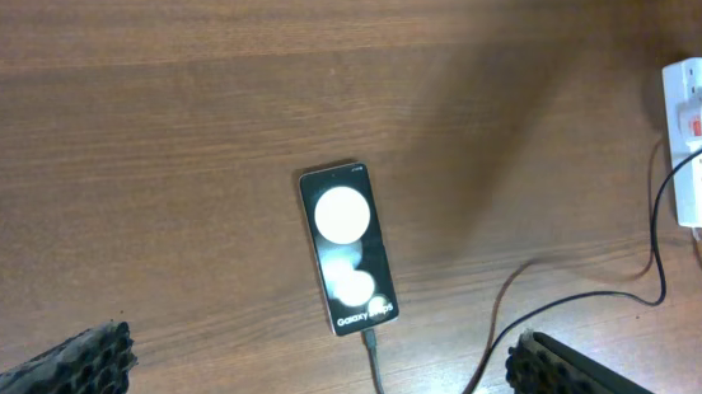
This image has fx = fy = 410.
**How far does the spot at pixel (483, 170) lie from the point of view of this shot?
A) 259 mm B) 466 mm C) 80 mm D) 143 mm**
B) 466 mm

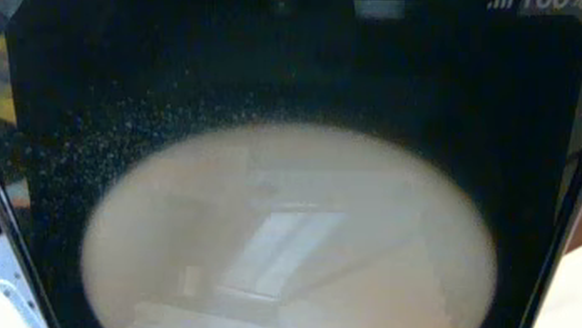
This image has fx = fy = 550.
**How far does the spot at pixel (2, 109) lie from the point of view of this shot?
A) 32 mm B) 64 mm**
B) 64 mm

